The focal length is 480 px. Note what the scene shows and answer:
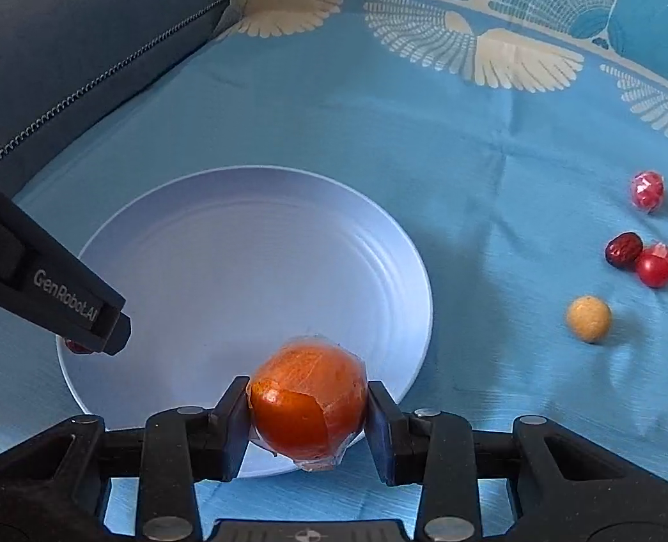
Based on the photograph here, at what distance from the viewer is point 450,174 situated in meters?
0.355

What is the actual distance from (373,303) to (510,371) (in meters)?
0.085

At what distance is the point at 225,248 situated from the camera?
28.6 centimetres

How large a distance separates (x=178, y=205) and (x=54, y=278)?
0.190 metres

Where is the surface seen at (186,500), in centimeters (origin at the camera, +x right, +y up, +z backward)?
(-2.2, -3.4, -6.3)

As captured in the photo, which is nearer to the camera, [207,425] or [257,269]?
[207,425]

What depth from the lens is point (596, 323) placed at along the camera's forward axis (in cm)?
25.1

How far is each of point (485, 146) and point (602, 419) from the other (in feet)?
0.788

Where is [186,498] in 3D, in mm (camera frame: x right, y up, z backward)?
(-22, -34, -63)

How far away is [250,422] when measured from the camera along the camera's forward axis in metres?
0.124

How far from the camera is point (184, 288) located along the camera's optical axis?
10.51 inches

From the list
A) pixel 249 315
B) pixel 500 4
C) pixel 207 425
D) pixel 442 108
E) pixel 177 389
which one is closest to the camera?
pixel 207 425

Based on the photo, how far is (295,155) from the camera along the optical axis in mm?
357

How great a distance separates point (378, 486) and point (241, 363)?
0.305 feet

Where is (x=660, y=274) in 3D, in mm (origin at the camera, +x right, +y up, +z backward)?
(227, -2, -277)

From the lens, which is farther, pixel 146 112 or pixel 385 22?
pixel 385 22

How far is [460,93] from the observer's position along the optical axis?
0.427 m

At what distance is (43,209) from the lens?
0.958 ft

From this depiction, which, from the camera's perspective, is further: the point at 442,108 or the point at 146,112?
the point at 442,108

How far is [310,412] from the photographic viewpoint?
120 millimetres

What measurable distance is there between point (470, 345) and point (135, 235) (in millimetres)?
208

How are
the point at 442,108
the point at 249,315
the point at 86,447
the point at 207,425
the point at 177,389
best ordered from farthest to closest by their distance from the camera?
the point at 442,108, the point at 249,315, the point at 177,389, the point at 207,425, the point at 86,447

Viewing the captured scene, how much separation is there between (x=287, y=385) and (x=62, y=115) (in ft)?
1.152
